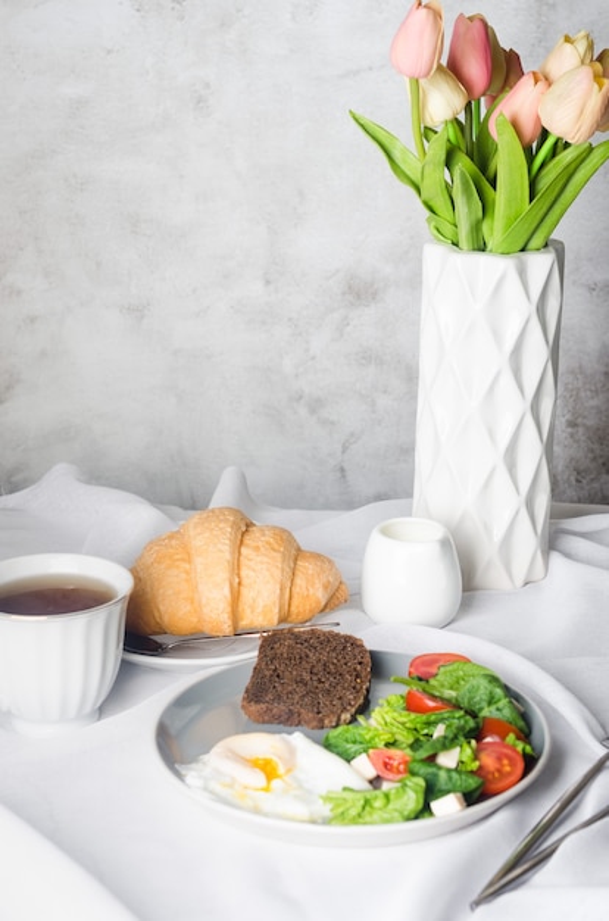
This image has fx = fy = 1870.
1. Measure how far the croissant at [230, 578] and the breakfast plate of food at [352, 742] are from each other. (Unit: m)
0.21 m
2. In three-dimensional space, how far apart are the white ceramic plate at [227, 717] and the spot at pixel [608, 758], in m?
0.25 m
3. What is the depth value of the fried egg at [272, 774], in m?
1.14 m
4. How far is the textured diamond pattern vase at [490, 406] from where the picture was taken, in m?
1.46 m
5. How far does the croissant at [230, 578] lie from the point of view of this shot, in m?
1.35 m
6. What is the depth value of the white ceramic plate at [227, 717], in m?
1.23 m
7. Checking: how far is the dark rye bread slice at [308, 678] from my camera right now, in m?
1.24 m
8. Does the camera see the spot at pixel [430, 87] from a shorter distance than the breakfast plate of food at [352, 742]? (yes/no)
no
